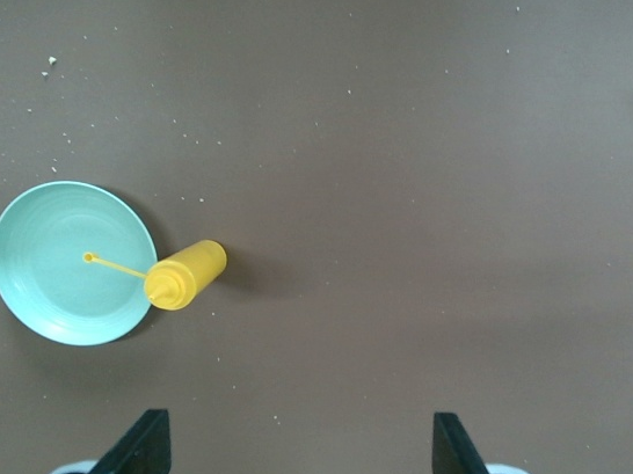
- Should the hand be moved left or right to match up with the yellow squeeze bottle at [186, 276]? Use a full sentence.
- Measured against the claw, the yellow squeeze bottle at [186, 276] lies left.
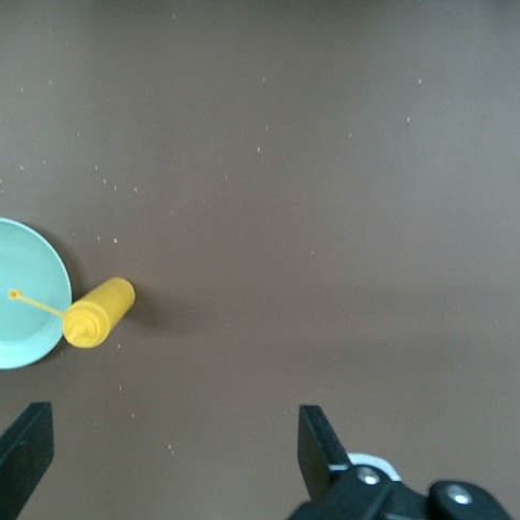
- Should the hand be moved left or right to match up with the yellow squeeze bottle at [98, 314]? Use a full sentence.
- Measured against the claw, the yellow squeeze bottle at [98, 314] lies left.
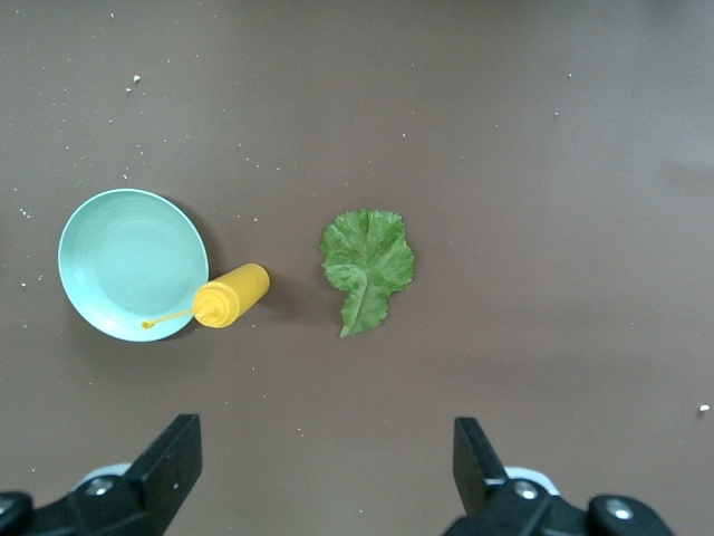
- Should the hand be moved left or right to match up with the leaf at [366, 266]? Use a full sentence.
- Measured against the claw, the leaf at [366, 266] lies right.
